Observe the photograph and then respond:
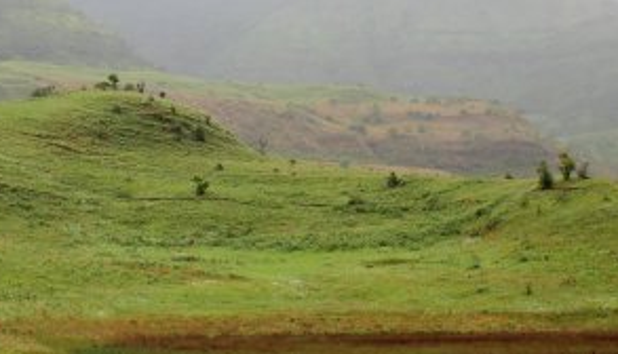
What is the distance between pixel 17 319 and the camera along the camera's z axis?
4415 centimetres

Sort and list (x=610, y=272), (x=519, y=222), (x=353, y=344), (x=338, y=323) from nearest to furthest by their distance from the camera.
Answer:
(x=353, y=344), (x=338, y=323), (x=610, y=272), (x=519, y=222)

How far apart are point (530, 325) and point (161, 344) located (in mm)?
19524

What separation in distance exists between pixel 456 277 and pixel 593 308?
12.8 meters

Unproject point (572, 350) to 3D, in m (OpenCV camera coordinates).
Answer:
(9.09, 6.06, 33.64)

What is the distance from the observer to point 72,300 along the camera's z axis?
51.3 m

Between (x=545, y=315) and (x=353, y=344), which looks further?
(x=545, y=315)

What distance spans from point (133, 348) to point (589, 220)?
48465 mm

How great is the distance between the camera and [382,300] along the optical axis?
184ft

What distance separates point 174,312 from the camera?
1943 inches

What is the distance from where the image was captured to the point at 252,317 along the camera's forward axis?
48.1 m

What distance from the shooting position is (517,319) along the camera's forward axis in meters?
49.2

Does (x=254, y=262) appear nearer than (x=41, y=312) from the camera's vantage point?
No

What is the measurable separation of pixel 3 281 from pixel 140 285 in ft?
29.3

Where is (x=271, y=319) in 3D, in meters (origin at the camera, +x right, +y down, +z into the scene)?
(-2.02, 7.33, 47.53)

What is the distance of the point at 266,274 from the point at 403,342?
1115 inches

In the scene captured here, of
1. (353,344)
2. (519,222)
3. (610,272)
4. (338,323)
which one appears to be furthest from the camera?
(519,222)

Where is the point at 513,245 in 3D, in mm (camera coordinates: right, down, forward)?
(15423, 5199, 72712)

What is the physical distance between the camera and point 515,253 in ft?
229

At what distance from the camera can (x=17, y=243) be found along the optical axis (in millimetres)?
69804

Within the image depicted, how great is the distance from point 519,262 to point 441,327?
23.5 m

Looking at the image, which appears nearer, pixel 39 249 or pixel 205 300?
pixel 205 300

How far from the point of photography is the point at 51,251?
66991mm
